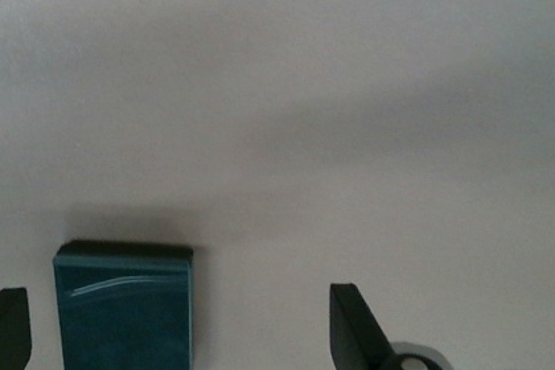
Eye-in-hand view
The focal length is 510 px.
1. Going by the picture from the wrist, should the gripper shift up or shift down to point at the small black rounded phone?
Down.
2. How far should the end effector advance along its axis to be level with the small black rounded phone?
9.3 cm.
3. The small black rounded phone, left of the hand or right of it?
Left.
